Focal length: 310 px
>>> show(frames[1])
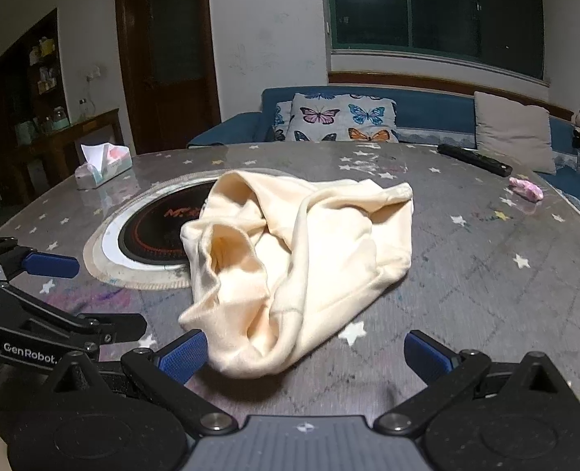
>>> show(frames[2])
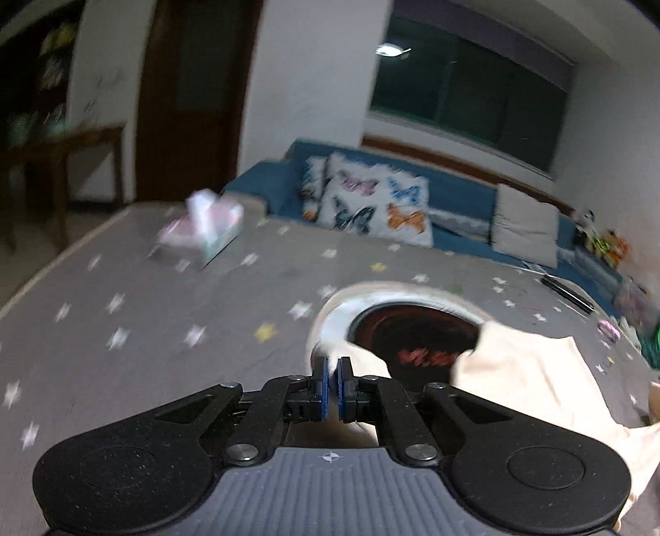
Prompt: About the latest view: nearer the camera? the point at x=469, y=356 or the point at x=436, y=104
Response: The point at x=469, y=356

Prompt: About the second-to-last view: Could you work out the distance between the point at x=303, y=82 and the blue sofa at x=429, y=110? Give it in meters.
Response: 0.85 m

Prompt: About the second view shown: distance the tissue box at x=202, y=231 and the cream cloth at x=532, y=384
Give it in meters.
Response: 0.48 m

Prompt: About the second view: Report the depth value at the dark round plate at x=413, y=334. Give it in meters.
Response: 0.38 m

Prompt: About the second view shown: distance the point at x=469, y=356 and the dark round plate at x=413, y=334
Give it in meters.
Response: 0.08 m

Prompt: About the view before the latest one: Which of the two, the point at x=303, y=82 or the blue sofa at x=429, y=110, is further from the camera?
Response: The point at x=303, y=82

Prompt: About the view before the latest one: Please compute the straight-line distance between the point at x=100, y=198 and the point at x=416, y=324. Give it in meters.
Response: 0.57 m

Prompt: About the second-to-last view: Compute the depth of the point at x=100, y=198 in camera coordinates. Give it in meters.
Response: 0.51 m

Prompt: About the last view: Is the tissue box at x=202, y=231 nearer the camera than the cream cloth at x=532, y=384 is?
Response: No

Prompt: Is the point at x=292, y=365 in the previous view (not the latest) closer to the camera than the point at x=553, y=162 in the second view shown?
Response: Yes

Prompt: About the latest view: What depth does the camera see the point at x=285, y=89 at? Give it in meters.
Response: 1.63 m

